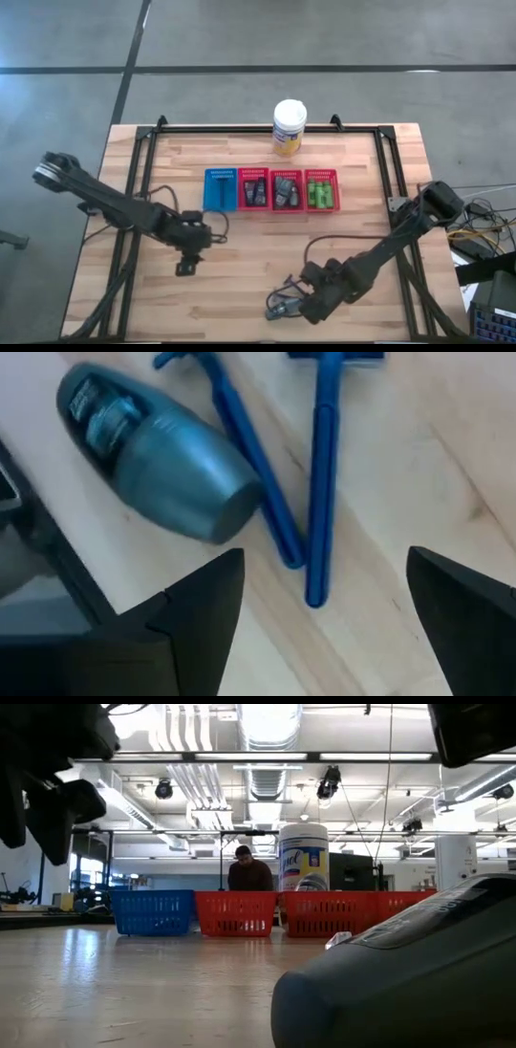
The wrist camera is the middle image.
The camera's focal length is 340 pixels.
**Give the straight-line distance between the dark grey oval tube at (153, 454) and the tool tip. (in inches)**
3.0

